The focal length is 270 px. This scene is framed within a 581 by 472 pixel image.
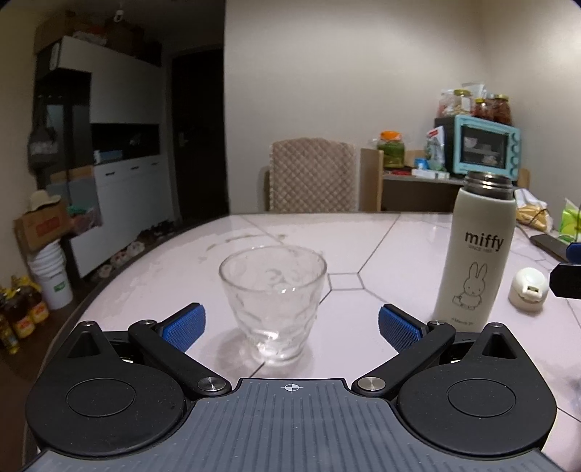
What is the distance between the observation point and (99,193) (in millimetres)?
1774

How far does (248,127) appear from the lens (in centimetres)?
138.2

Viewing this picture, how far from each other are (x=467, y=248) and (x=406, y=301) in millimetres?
126

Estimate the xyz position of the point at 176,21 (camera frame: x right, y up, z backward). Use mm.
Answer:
(-1216, 2268, -1943)

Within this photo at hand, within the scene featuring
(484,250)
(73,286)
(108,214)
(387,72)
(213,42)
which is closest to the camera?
(484,250)

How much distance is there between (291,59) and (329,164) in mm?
632

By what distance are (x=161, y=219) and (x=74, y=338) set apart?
301.1 cm

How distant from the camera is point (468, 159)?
3.566 ft

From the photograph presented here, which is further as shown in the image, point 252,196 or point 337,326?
point 252,196

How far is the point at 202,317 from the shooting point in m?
0.140

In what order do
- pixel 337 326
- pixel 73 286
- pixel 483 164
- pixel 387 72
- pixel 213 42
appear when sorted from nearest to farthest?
pixel 337 326, pixel 483 164, pixel 387 72, pixel 73 286, pixel 213 42

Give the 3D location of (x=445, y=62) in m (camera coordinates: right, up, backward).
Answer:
(0.873, 1.016, -1.136)

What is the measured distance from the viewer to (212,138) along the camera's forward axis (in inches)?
110.78

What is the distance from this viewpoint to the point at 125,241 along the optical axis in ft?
6.969

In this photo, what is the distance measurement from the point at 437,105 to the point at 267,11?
43.20 inches

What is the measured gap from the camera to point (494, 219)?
19.1cm

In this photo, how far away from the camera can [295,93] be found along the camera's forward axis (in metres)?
1.299

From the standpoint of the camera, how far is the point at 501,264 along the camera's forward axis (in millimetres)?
203

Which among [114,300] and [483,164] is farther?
[483,164]

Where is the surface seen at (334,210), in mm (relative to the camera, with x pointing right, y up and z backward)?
(205, 144, -1346)

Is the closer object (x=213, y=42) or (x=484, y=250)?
(x=484, y=250)

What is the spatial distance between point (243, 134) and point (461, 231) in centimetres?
137.8

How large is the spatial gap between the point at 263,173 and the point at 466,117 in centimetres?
110.3
